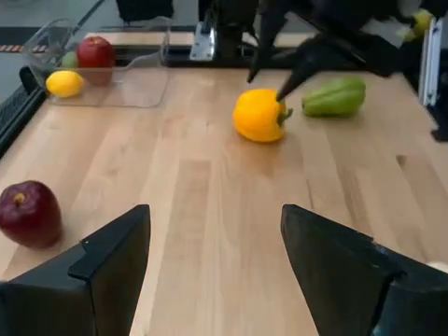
Question: The glossy yellow bell pepper at [260, 114]: left or right of the hand?
Answer: Right

Question: How much further along its pointing direction must the tool tip go to reach the level of the glossy yellow bell pepper at [260, 114]?
Answer: About 357 mm

